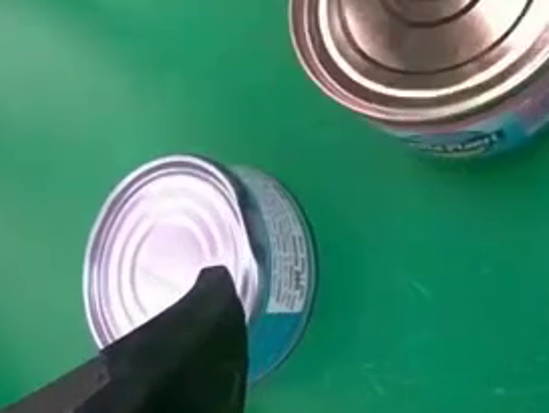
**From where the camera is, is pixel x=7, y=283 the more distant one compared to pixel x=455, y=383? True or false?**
True

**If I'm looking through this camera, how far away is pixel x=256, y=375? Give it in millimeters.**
231 millimeters from the camera.

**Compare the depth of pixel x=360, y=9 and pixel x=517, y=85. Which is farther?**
Pixel x=360, y=9 is farther.

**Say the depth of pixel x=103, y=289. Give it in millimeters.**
Roughly 249 millimeters.

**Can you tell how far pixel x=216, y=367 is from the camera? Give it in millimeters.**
Close to 88 millimeters.

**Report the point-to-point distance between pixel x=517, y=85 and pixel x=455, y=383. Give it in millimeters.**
Just about 95 millimeters.

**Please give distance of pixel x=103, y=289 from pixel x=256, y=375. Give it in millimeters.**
Just about 66 millimeters.

